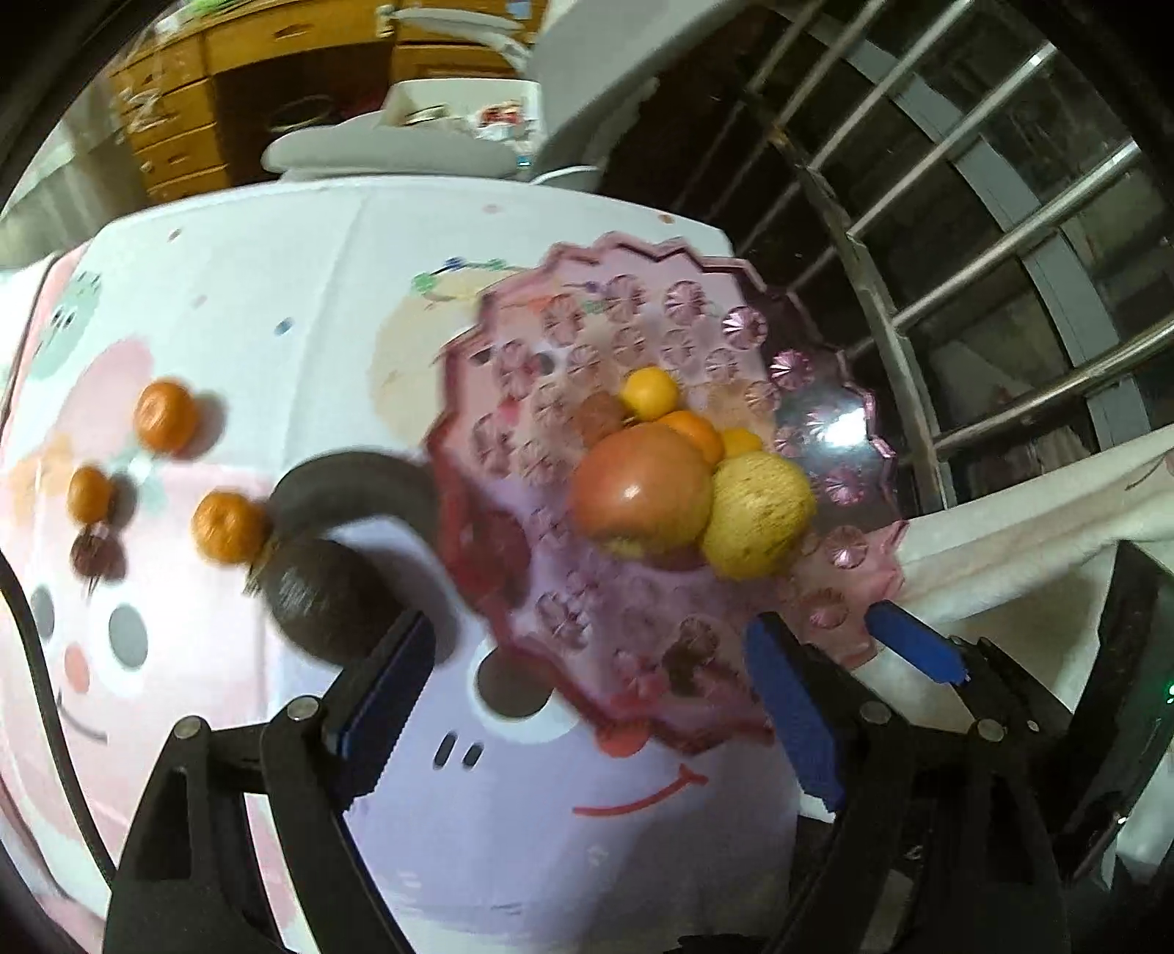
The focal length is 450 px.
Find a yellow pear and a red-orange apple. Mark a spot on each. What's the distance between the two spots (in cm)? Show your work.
Yellow pear: pixel (758, 514), depth ≈ 20.1 cm
Red-orange apple: pixel (640, 490), depth ≈ 19.5 cm
Difference across the image ≈ 5.8 cm
Depth difference = 20.1 − 19.5 = 0.6 cm
Straight-line distance = √(difference across the image² + depth difference²) = √(5.8² + 0.6²) = 5.8 cm
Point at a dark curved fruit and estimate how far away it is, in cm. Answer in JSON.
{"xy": [326, 599], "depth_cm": 16.1}
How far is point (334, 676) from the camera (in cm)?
19.1
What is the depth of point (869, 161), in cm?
29.2
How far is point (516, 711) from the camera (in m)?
0.21
